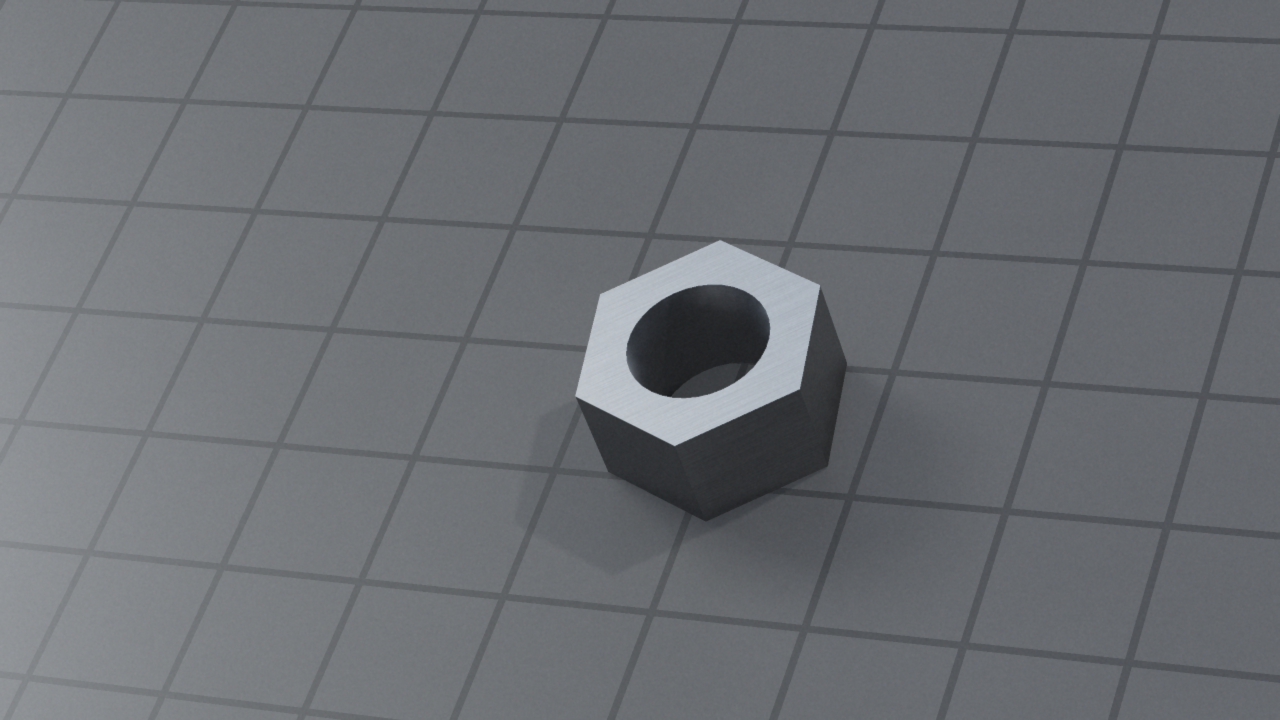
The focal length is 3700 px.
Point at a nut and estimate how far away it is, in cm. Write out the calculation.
Position in the image: (698, 336)
Opposite edges: (592, 435), (833, 326)
Apparent size = √((833 - 592)² + (435 - 326)²) = 265 px
True size ≈ 4.4 cm
Distance = focal length · true size / apparent size = 3700 · 4.4 / 265 = 61.4 cm
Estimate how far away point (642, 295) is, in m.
0.620
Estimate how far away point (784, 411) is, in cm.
60.0
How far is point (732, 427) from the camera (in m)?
0.598
